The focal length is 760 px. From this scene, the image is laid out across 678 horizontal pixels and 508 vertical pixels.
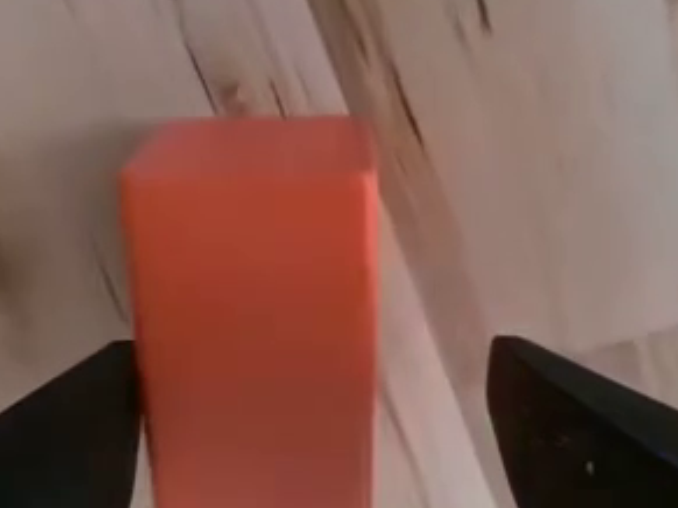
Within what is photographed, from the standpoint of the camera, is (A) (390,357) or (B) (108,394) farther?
(A) (390,357)

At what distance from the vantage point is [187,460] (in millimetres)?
96

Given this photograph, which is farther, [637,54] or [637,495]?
[637,54]

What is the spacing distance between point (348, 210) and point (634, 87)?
50 millimetres

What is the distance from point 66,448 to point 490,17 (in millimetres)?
77

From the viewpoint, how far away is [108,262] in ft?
0.383

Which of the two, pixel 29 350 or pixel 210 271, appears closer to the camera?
pixel 210 271

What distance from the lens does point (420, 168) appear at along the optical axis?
11.2 cm

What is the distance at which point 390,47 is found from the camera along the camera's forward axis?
106 mm

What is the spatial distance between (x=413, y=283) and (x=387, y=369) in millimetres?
16

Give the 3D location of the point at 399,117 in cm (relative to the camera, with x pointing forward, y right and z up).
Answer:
(10.9, 0.8, 1.9)

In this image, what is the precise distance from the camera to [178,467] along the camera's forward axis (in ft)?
0.316

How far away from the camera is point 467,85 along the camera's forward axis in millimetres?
108

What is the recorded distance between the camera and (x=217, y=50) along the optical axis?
0.344 feet

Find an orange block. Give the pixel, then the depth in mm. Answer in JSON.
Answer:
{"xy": [250, 343], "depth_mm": 90}

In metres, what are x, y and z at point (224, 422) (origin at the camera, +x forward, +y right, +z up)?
(0.094, -0.015, -0.021)

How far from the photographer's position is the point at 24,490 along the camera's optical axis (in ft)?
0.209
